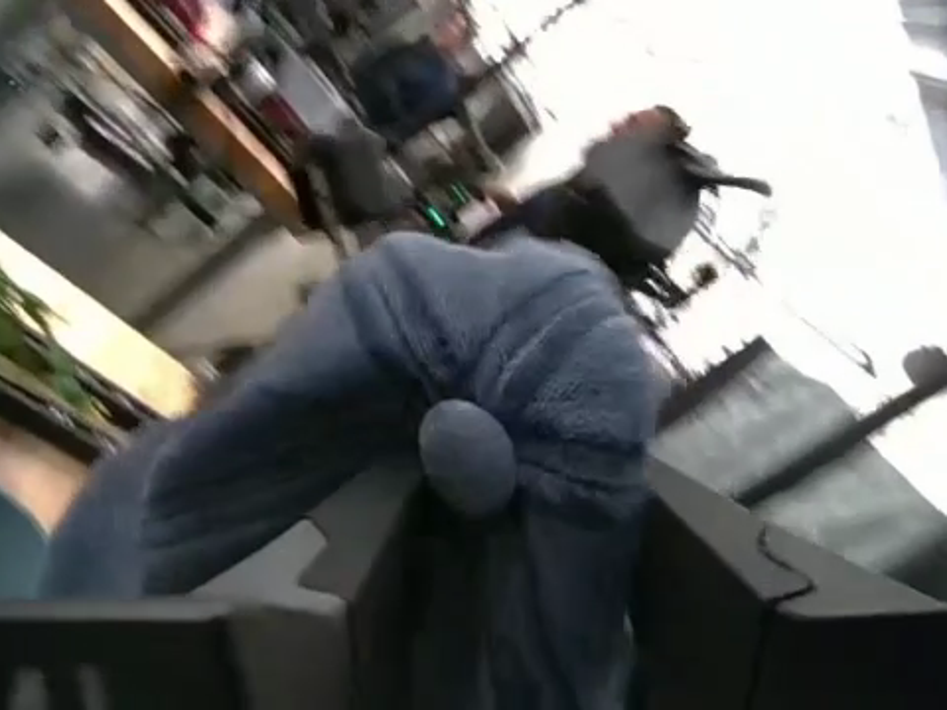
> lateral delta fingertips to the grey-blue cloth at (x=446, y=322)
Left 1.3 cm.
